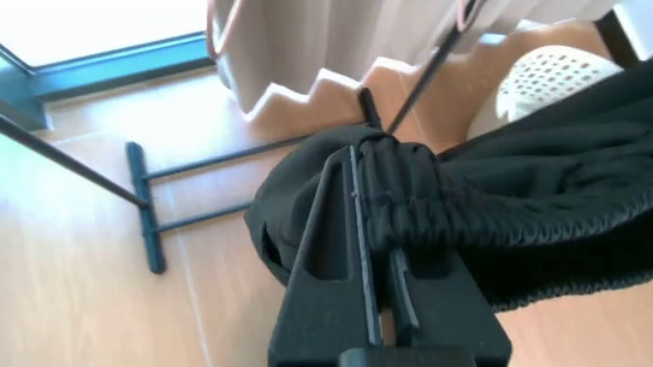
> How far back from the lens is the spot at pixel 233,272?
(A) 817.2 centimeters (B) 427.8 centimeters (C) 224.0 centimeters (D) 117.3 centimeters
D
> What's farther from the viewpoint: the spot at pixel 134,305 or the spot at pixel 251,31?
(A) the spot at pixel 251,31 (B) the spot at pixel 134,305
B
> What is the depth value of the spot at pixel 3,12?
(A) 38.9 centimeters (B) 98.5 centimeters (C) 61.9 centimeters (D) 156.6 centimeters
B
